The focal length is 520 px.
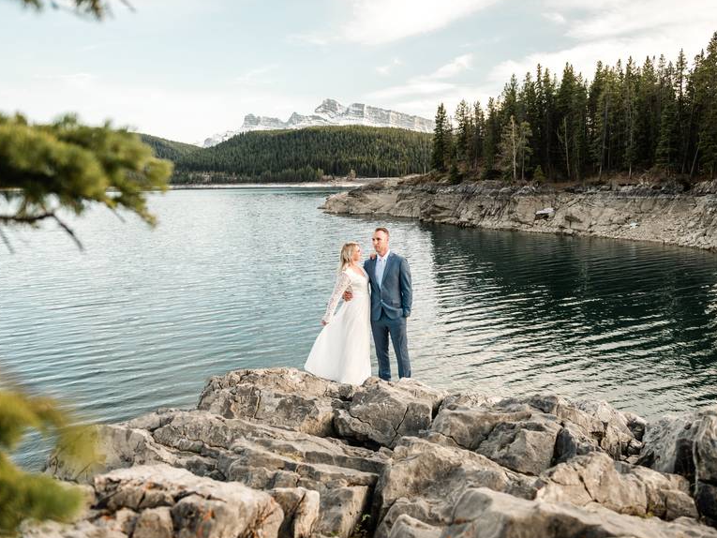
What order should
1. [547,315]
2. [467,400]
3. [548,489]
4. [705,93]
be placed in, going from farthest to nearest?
[705,93] > [547,315] > [467,400] > [548,489]

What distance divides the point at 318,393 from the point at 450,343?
37.6ft

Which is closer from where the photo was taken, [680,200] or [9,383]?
[9,383]

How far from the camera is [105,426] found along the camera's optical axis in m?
9.86

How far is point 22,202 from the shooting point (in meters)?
3.22

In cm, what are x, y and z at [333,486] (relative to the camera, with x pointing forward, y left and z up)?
(783, 37, -326)

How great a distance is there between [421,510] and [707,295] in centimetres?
3033

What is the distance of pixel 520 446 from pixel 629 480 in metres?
1.81

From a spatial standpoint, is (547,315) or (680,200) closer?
(547,315)

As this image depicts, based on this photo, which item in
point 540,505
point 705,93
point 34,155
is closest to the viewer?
point 34,155

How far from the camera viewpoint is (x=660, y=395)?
1704 cm

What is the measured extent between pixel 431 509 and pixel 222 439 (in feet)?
14.9

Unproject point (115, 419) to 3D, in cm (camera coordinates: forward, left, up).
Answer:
(1546, 706, -438)

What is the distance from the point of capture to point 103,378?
18.7m

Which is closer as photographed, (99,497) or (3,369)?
(3,369)

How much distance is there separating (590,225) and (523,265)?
82.8 feet

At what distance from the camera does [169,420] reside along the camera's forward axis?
1069cm

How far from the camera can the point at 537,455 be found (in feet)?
28.5

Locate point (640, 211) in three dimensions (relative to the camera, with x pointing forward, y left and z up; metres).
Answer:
(59.14, -32.78, 6.69)

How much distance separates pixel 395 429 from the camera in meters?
10.5

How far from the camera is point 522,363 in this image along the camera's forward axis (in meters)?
20.2

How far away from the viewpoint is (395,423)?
10.5m

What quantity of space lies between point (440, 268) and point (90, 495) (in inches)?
1487
